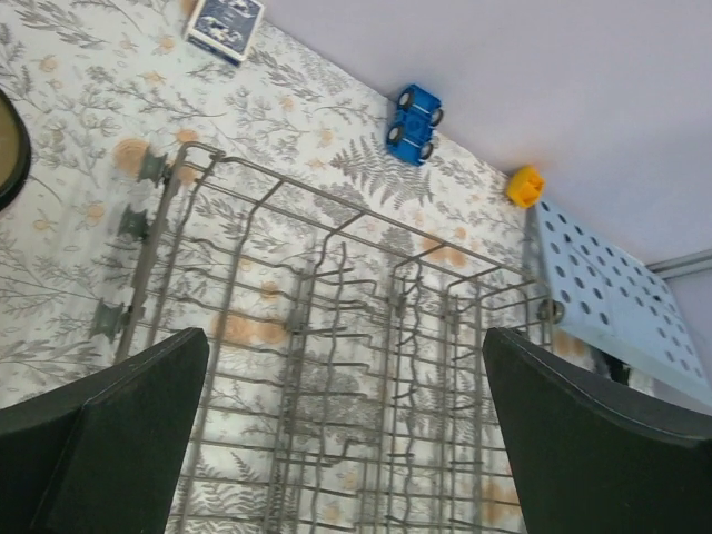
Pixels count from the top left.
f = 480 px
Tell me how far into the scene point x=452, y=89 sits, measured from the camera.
I'd say 626 millimetres.

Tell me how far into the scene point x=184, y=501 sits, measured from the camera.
I'd say 386 millimetres.

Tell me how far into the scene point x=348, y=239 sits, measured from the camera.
I'd say 548 millimetres.

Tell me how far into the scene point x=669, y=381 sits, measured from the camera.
I'd say 733 millimetres.

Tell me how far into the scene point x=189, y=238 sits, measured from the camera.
I'd say 448 millimetres.

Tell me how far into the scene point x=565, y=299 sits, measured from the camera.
I'd say 639 millimetres.

